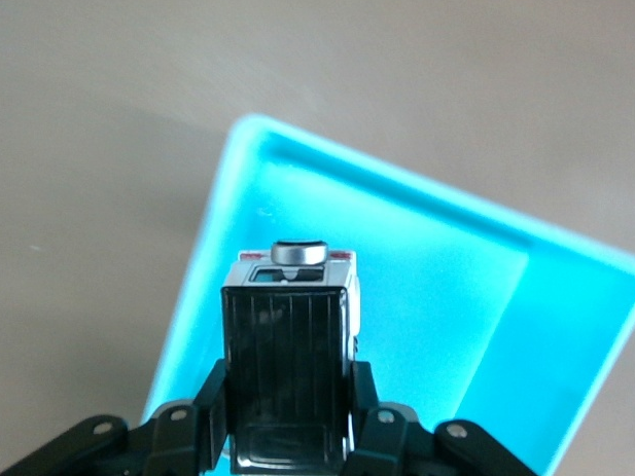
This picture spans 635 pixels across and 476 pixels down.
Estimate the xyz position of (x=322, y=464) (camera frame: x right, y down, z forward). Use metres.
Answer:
(0.002, 0.081, 0.142)

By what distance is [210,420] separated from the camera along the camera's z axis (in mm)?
122

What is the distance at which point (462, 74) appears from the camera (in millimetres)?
293

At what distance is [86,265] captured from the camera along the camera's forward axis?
0.310 m

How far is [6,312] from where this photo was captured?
0.314 meters

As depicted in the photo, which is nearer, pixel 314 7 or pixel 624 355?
pixel 314 7

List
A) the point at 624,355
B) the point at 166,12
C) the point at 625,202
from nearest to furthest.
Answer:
the point at 166,12, the point at 625,202, the point at 624,355

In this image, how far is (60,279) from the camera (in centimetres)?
31.1

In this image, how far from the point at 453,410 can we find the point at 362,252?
0.161 metres

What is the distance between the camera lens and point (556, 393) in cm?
23.7

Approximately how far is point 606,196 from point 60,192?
425mm

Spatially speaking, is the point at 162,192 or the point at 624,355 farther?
the point at 624,355

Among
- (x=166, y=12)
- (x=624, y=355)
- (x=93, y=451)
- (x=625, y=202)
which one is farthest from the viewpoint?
(x=624, y=355)

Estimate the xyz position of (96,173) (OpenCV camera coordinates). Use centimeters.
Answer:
(-16.5, -4.8, 29.7)

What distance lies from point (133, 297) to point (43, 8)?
0.214m

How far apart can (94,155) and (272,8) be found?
16.8cm

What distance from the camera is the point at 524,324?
11.42 inches

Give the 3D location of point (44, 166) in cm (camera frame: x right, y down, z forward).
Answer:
(-20.2, -5.3, 29.5)

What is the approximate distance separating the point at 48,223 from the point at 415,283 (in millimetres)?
287

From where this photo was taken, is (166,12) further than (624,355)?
No

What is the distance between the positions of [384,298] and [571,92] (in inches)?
8.39

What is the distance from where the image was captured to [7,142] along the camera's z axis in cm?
29.1

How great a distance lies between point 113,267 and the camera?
1.019ft
